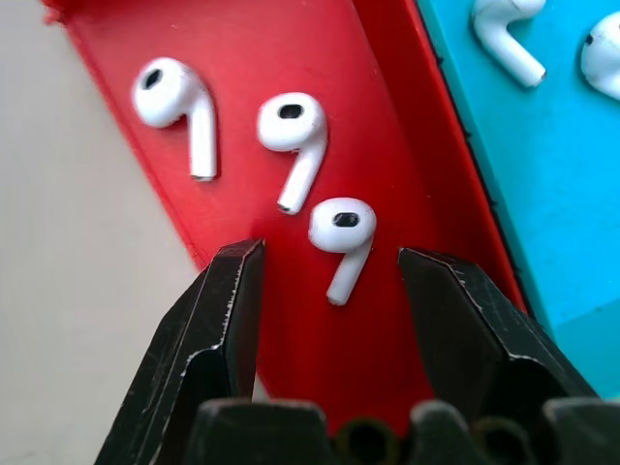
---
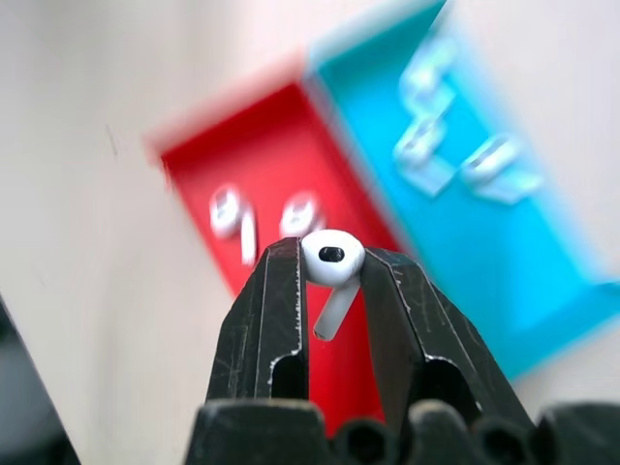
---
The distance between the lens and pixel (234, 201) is 18.0 centimeters.
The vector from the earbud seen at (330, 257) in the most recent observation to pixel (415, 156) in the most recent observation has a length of 10.3 centimeters.
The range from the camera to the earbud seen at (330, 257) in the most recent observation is 9.9 centimeters.
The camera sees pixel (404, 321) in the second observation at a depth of 6.7 centimeters.
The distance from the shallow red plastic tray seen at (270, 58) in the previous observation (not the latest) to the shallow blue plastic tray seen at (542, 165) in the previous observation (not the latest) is 8.1 centimeters.
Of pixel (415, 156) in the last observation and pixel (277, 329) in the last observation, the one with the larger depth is pixel (415, 156) in the last observation.
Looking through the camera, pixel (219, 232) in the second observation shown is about 17.8 centimeters away.
